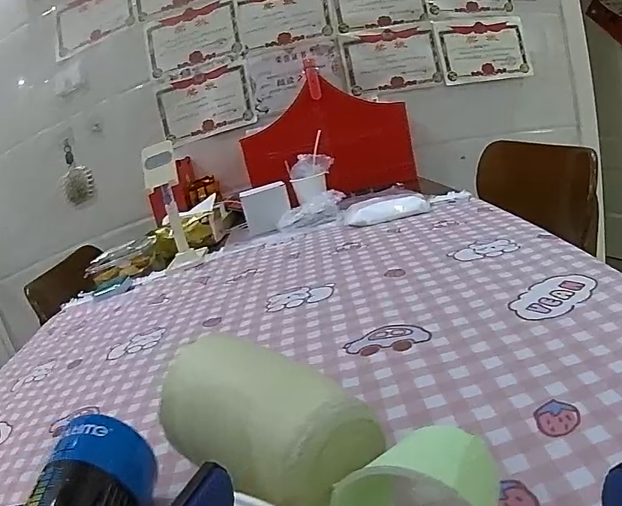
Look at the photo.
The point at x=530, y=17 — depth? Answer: 3.9 ft
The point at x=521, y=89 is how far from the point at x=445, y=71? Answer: 0.8 ft
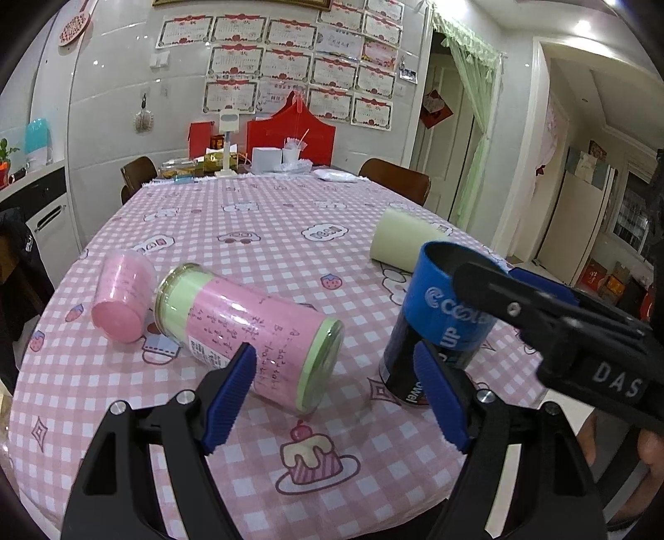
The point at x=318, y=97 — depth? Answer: 3.7 ft
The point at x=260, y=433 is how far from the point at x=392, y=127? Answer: 5.5 ft
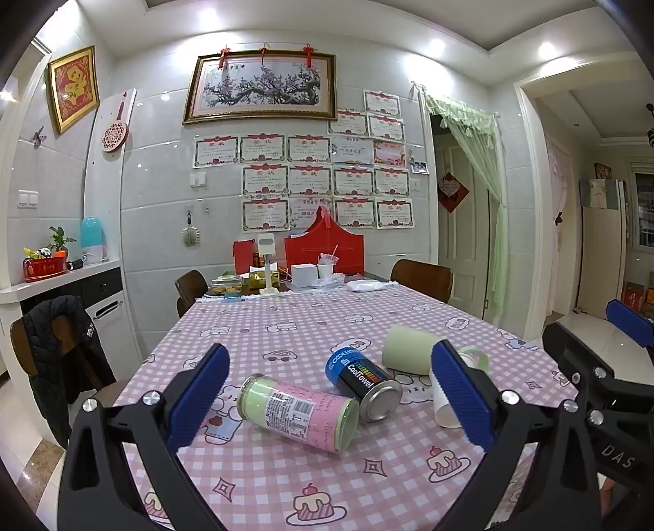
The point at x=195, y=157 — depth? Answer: 4.0 ft
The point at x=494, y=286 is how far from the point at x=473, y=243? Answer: 1.6 ft
